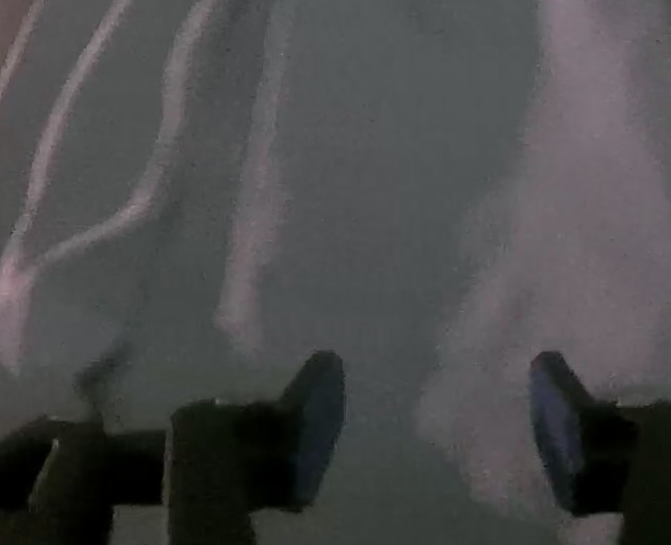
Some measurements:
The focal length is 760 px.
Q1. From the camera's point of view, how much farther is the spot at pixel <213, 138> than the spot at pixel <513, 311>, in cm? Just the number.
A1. 6.3

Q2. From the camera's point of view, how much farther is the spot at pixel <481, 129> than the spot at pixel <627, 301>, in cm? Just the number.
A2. 3.8

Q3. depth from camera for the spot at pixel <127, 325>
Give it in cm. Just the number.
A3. 24.3

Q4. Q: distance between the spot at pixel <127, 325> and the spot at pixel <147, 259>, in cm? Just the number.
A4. 2.3

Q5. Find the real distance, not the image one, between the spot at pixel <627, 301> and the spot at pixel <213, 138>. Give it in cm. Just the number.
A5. 15.0

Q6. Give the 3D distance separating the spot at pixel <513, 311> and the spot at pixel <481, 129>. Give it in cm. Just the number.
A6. 5.8

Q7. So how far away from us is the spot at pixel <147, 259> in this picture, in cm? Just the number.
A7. 24.9

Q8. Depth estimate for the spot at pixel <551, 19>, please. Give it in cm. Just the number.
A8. 22.4

